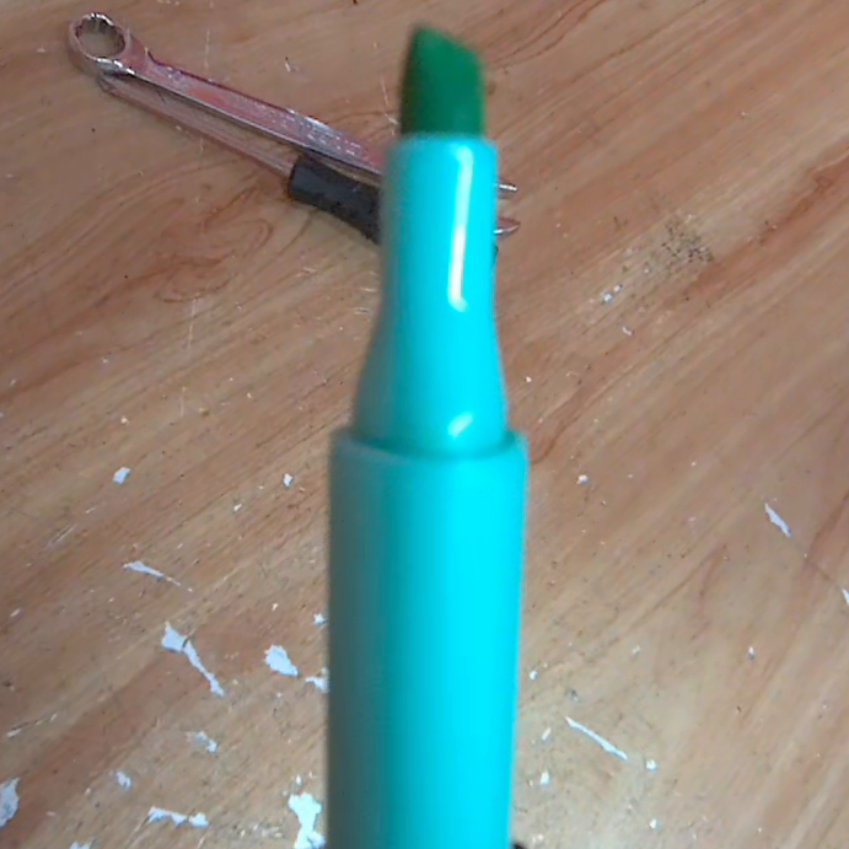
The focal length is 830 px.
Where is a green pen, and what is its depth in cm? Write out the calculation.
Position in the image: (395, 441)
Edges: (330, 604), (519, 611)
Span in the image = √((519 - 330)² + (611 - 604)²) = 189 px
Actual span ≈ 1.4 cm
Depth = focal length · actual span / span in the image = 830 · 1.4 / 189 = 6.1 cm
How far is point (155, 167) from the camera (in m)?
0.277
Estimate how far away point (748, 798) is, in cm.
24.9
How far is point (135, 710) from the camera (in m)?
0.213
